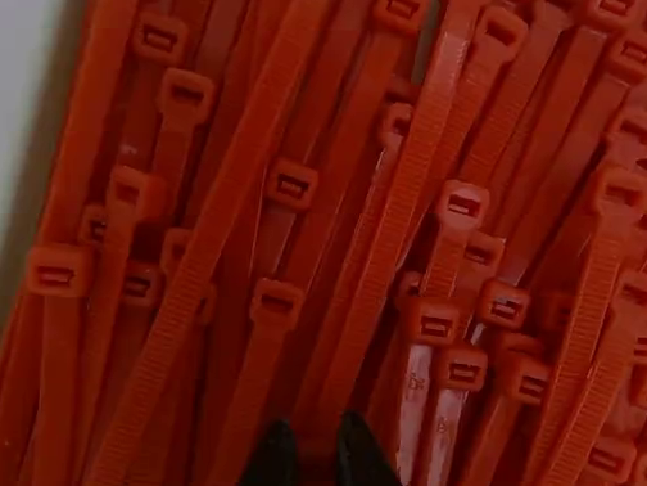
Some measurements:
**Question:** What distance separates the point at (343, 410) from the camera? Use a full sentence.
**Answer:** The z-distance from the camera to the point at (343, 410) is 3.6 in.

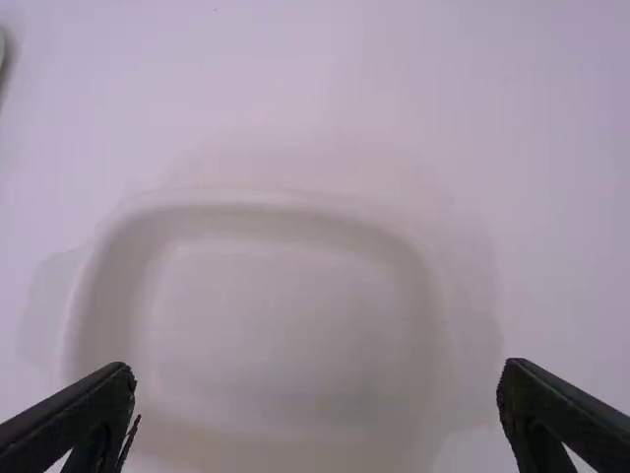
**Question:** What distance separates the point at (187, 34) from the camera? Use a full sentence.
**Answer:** The z-distance from the camera to the point at (187, 34) is 10.9 in.

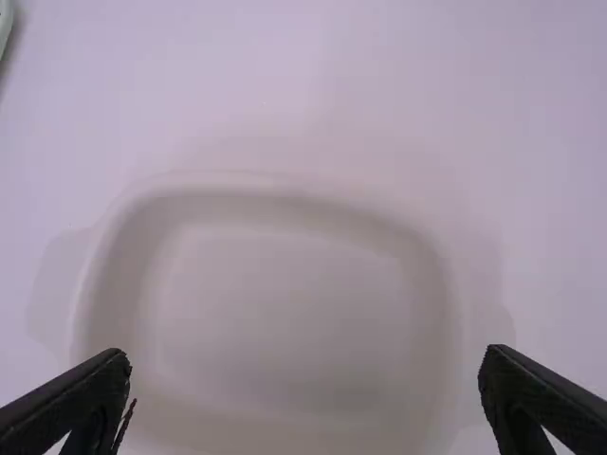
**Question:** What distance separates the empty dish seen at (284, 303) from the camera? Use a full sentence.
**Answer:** The z-distance from the camera to the empty dish seen at (284, 303) is 8.6 in.

